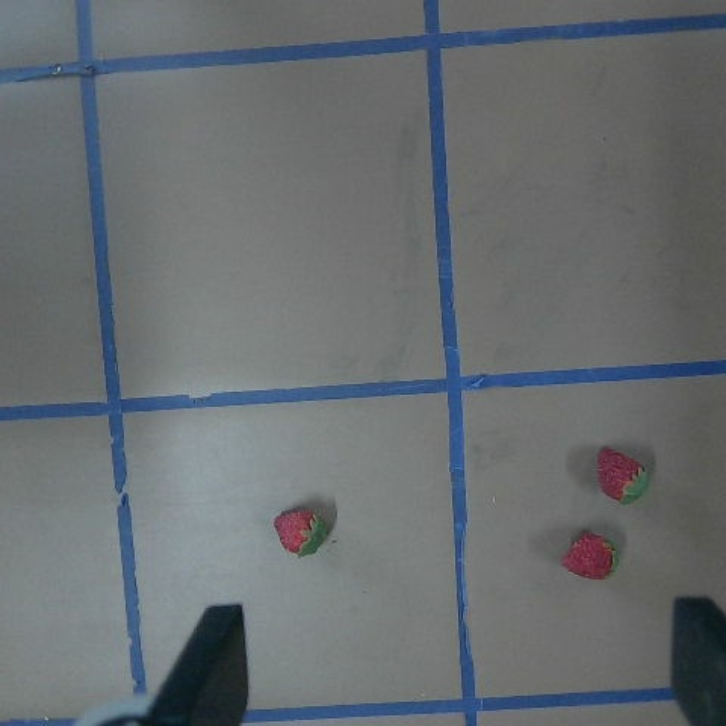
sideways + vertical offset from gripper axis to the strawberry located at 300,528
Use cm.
Move 8.5 cm to the left and 8.8 cm down.

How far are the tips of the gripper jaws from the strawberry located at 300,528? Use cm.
That's about 33.8 cm.

